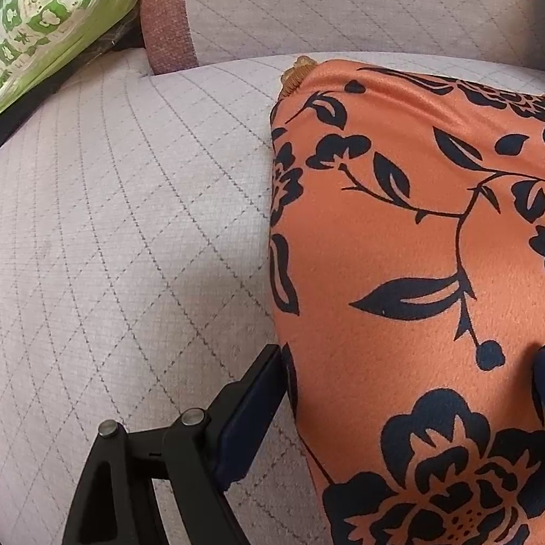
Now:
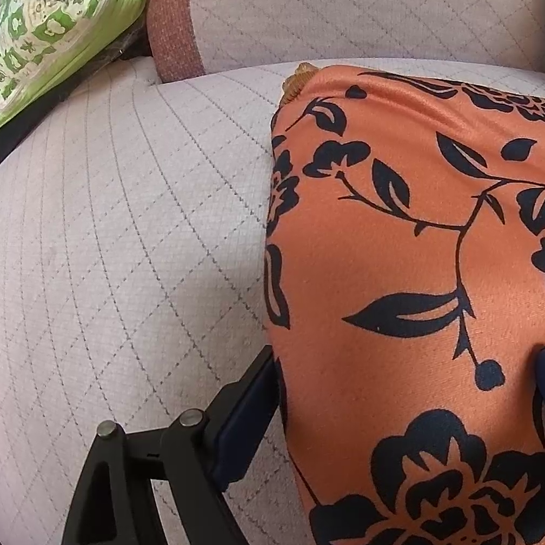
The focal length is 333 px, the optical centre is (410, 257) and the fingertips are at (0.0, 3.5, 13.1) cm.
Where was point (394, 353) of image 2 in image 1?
[399, 335]
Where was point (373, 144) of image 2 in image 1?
[373, 137]
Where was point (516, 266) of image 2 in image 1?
[514, 248]
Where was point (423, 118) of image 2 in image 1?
[420, 113]
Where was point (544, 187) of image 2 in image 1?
[537, 180]
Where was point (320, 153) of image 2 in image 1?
[322, 146]
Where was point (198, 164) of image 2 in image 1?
[195, 155]
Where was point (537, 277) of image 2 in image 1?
[535, 259]
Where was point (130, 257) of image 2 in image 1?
[128, 248]
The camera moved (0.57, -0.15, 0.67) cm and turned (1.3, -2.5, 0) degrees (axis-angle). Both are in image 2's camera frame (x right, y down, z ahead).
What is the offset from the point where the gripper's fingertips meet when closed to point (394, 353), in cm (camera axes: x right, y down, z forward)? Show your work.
Match in image 1: (399, 335)
Lens distortion: small
Corrected for the turn = (399, 335) rotated by (-1.3, 2.5, 0) degrees = (414, 343)
Shift in x = 414 − 394 = 20 px
Pixels from centre = 414 − 410 = 4 px
Depth = (focal length × move right − pixels from centre × move ahead) ÷ shift = (333 × 0.57 − 4 × 0.67) ÷ 20 = (189.81 − 2.68) ÷ 20 = 187.13 ÷ 20 = 9.4 cm
Right of the camera = (x − centre x) × depth ÷ focal length = (394 − 410) × 9.4 ÷ 333 = -0.5 cm
Down from the camera = (y − centre y) × depth ÷ focal length = (353 − 257) × 9.4 ÷ 333 = 2.7 cm
Offset = (right, down, depth) − fingertips = (-0.5, 2.7, 9.4) − (0.0, 3.5, 13.1) = (-0.5, -0.8, -3.7) cm
Between the fingers? maybe
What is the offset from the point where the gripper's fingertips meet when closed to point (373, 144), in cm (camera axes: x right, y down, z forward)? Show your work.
Match in image 1: (373, 137)
Lens distortion: small
Corrected for the turn = (373, 137) rotated by (-1.3, 2.5, 0) degrees = (388, 146)
Shift in x = 388 − 373 = 15 px
Pixels from centre = 388 − 410 = -22 px
Depth = (focal length × move right − pixels from centre × move ahead) ÷ shift = (333 × 0.57 − (-22) × 0.67) ÷ 15 = (189.81 − (-14.74)) ÷ 15 = 204.55 ÷ 15 = 13.6 cm
Right of the camera ≈ -1.6 cm
Down from the camera ≈ -4.9 cm
Offset = (right, down, depth) − fingertips = (-1.6, -4.9, 13.6) − (0.0, 3.5, 13.1) = (-1.6, -8.4, 0.5) cm
Between the fingers? no
